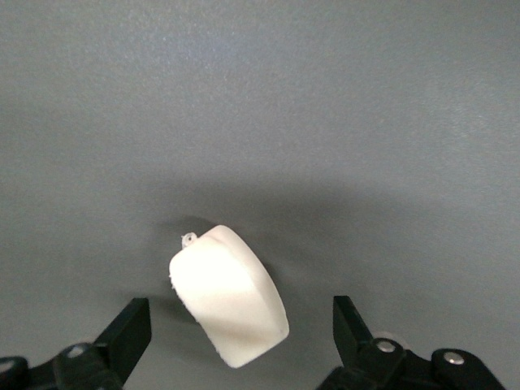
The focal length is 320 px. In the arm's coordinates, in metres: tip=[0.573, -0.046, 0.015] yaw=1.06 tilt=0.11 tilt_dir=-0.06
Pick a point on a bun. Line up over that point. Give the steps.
Bun: pixel (229, 305)
Going straight down, the gripper lands at: (242, 317)
Gap right in the picture ≈ -0.005 m
Gap up in the picture ≈ 0.021 m
Picture right, in the arm's axes = (cos(yaw), sin(yaw)) = (cos(1.06), sin(1.06)) = (0.489, 0.872)
Picture up, in the arm's axes = (-sin(yaw), cos(yaw)) = (-0.872, 0.489)
Move = gap right × picture right + gap up × picture up = -0.005 × (0.489, 0.872) + 0.021 × (-0.872, 0.489) = (-0.021, 0.006) m
Target = tip + move = (0.573, -0.046) + (-0.021, 0.006) = (0.552, -0.040) m
Length of the move = √((-0.021)² + 0.006²) = 0.022 m
Already lined up (within 0.02 m)? 0.022 ≥ 0.02, so no
